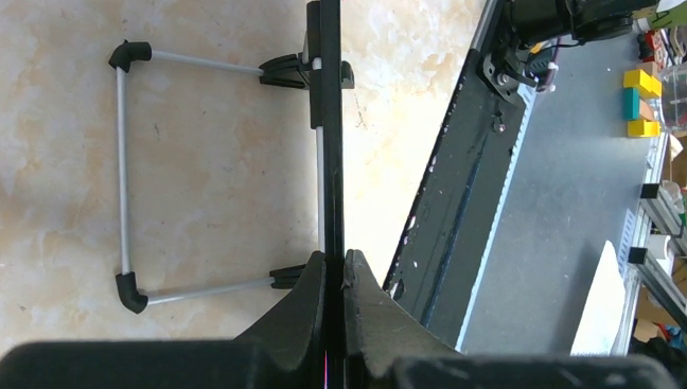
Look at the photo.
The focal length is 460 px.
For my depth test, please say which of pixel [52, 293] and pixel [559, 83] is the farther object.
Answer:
Of pixel [52, 293] and pixel [559, 83], the one sitting further away is pixel [559, 83].
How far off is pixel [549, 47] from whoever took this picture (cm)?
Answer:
Pixel [549, 47] is at a depth of 57.7 cm.
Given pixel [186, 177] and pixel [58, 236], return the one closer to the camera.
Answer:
Out of pixel [186, 177] and pixel [58, 236], closest to the camera is pixel [58, 236].
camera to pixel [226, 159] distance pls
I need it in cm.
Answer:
In camera coordinates, pixel [226, 159] has a depth of 31.0 cm.
